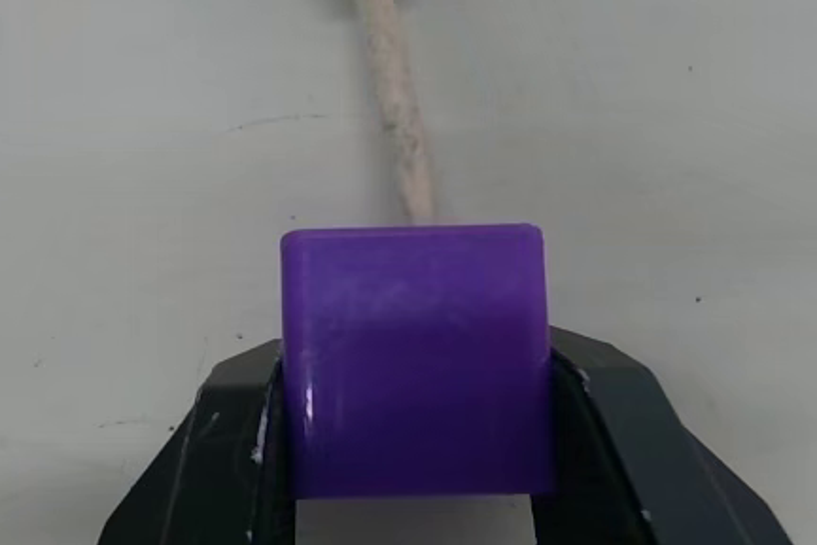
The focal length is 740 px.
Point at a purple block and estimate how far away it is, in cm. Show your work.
Location: (415, 358)
Edge pixels: (413, 228), (420, 495)
Apparent size = √((420 − 413)² + (495 − 228)²) = 267 px
Actual size ≈ 2.9 cm
Depth = focal length × actual size / apparent size = 740 × 2.9 / 267 = 8.0 cm
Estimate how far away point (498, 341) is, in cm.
8.0
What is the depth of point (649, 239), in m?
0.112
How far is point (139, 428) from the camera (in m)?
0.106
